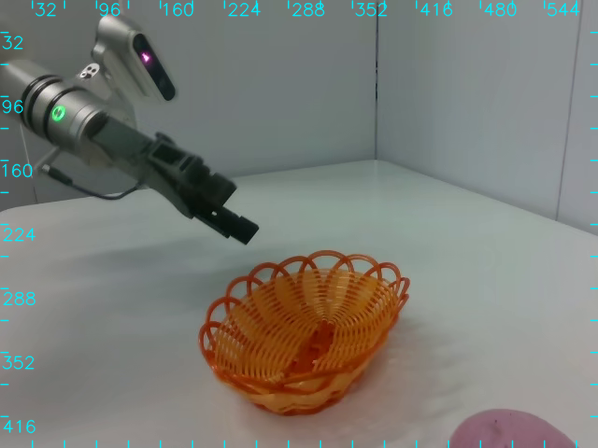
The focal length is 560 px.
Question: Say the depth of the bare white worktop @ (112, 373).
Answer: 388 millimetres

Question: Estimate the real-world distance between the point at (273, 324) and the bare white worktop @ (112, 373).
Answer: 115 millimetres

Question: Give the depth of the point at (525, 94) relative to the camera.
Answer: 674 millimetres

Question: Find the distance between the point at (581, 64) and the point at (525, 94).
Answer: 83 millimetres

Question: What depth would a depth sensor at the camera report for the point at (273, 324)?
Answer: 420 millimetres

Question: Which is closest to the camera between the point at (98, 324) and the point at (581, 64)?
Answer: The point at (98, 324)

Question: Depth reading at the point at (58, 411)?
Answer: 351 millimetres

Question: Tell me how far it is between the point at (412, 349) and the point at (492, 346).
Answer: 55 millimetres

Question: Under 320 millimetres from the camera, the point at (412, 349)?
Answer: No

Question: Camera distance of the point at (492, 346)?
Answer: 400 millimetres

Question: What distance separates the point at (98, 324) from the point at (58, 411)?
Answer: 111 millimetres

